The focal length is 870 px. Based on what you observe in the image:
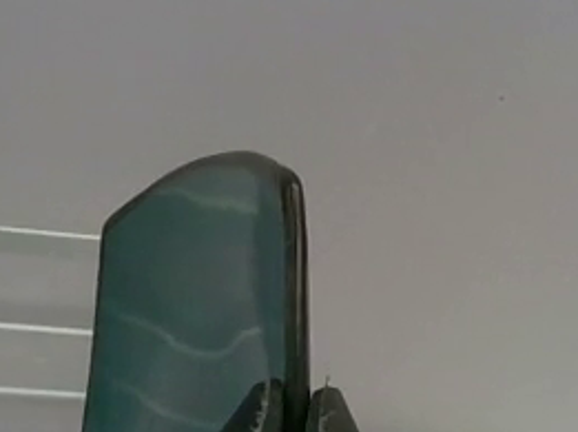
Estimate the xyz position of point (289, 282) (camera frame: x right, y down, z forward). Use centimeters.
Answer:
(0.0, 1.2, 15.6)

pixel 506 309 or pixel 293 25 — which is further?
pixel 506 309

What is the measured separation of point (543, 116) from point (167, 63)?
14.7 centimetres

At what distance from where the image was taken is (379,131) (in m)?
0.34

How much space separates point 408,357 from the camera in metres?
0.39

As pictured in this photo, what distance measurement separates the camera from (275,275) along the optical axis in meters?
0.16

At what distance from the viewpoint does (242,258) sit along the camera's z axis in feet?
0.57

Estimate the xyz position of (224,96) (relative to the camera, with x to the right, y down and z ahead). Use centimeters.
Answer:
(-2.3, -4.2, 32.1)

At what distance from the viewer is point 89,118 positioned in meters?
0.32

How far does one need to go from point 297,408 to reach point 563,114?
0.820ft

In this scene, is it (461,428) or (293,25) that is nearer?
(293,25)

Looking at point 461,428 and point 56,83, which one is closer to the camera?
point 56,83

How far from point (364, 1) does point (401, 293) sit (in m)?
0.13

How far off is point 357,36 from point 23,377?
0.19m

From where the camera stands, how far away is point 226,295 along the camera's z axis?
6.91 inches

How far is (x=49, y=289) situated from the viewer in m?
0.35

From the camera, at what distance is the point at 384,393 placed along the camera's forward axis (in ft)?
1.31
